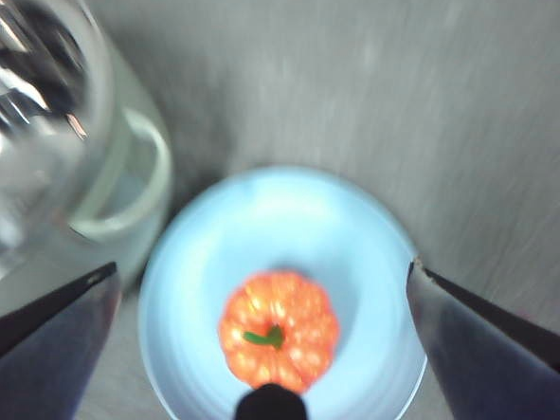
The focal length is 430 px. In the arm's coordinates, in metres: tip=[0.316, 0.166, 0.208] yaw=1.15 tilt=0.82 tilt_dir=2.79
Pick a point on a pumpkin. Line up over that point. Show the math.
Pumpkin: pixel (279, 325)
Going straight down, the gripper lands at: (277, 331)
Gap right in the image ≈ 0.001 m
Gap up in the image ≈ 0.003 m
Image right, in the arm's axes = (cos(yaw), sin(yaw)) = (cos(1.15), sin(1.15)) = (0.408, 0.913)
Image up, in the arm's axes = (-sin(yaw), cos(yaw)) = (-0.913, 0.408)
Move = gap right * image right + gap up * image up = 0.001 * (0.408, 0.913) + 0.003 * (-0.913, 0.408) = (-0.002, 0.002) m
Target = tip + move = (0.316, 0.166) + (-0.002, 0.002) = (0.314, 0.168) m
Distance to move = sqrt((-0.002)^2 + 0.002^2) = 0.003 m
Lined up to begin with (within 0.02 m)? 0.003 < 0.02, so yes
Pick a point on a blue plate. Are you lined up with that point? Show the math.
Blue plate: pixel (304, 220)
Going straight down, the gripper lands at: (277, 331)
Gap right in the image ≈ 0.019 m
Gap up in the image ≈ 0.089 m
Image right, in the arm's axes = (cos(yaw), sin(yaw)) = (cos(1.15), sin(1.15)) = (0.408, 0.913)
Image up, in the arm's axes = (-sin(yaw), cos(yaw)) = (-0.913, 0.408)
Move = gap right * image right + gap up * image up = 0.019 * (0.408, 0.913) + 0.089 * (-0.913, 0.408) = (-0.074, 0.054) m
Target = tip + move = (0.316, 0.166) + (-0.074, 0.054) = (0.242, 0.220) m
Distance to move = sqrt((-0.074)^2 + 0.054^2) = 0.092 m
Lined up (within 0.02 m)? 0.092 >= 0.02, so no
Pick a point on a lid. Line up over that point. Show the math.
Lid: pixel (32, 104)
Going straight down, the gripper lands at: (277, 331)
Gap right in the image ≈ -0.199 m
Gap up in the image ≈ 0.177 m
Image right, in the arm's axes = (cos(yaw), sin(yaw)) = (cos(1.15), sin(1.15)) = (0.408, 0.913)
Image up, in the arm's axes = (-sin(yaw), cos(yaw)) = (-0.913, 0.408)
Move = gap right * image right + gap up * image up = -0.199 * (0.408, 0.913) + 0.177 * (-0.913, 0.408) = (-0.243, -0.109) m
Target = tip + move = (0.316, 0.166) + (-0.243, -0.109) = (0.073, 0.057) m
Distance to move = sqrt((-0.243)^2 + (-0.109)^2) = 0.266 m
Lined up to begin with (within 0.02 m)? 0.266 >= 0.02, so no
